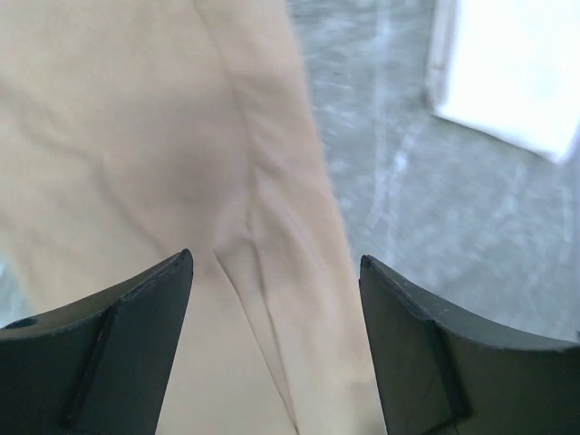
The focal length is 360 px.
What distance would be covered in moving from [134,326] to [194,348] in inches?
7.22

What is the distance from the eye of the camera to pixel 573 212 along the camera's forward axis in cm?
54.6

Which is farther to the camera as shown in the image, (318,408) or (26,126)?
(318,408)

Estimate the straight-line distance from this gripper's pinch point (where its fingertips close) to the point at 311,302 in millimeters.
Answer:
176

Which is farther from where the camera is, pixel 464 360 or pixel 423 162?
pixel 423 162

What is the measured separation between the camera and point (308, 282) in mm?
309

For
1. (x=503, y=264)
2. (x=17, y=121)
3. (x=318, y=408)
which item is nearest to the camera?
(x=17, y=121)

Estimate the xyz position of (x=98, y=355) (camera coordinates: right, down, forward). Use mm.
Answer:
(-43, 30, 79)

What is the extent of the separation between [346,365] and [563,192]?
1.425 ft

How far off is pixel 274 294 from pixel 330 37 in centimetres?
21.5

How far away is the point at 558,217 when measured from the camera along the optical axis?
525mm

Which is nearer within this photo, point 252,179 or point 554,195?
point 252,179

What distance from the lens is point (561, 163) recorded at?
1.663 ft

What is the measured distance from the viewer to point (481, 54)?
344mm

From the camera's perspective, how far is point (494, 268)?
456 millimetres

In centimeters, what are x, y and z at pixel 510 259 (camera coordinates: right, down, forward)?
(29.9, 5.4, 47.4)

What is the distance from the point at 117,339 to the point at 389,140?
301 mm

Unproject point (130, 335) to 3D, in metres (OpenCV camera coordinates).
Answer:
(-0.042, 0.031, 0.093)

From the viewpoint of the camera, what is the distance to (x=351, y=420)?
0.361m

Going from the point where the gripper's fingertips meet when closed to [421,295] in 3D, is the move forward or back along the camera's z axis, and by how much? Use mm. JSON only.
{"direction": "back", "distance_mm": 51}

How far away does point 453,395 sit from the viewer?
2.55 inches

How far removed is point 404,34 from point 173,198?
0.257m

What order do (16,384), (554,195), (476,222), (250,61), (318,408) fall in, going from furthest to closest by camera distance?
1. (554,195)
2. (476,222)
3. (318,408)
4. (250,61)
5. (16,384)

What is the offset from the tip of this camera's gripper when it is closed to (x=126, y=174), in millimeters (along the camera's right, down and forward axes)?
(-98, -47, 76)

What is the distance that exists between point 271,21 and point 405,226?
8.89 inches

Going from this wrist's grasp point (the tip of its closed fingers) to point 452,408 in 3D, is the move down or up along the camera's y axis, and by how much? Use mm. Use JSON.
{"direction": "down", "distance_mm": 18}

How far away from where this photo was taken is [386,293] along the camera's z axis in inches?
4.25
